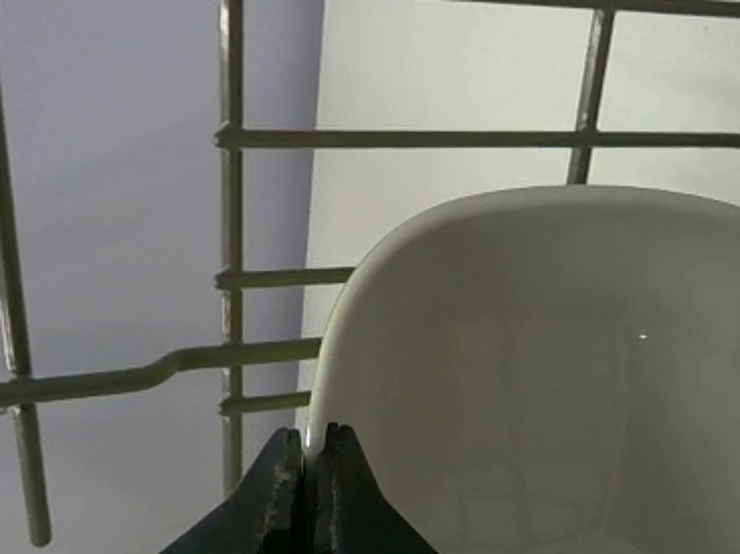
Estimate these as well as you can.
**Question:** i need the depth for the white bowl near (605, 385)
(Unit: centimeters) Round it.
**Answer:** Around 17 cm.

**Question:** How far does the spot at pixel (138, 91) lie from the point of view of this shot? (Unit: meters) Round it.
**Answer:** Around 0.67 m.

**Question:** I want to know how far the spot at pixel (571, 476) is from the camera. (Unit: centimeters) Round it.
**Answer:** Around 17 cm.

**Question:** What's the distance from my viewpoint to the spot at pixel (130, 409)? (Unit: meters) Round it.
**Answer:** Around 0.80 m.

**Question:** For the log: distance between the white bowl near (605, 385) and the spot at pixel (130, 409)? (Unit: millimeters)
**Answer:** Around 706 mm.

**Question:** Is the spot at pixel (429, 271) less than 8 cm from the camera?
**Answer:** No.

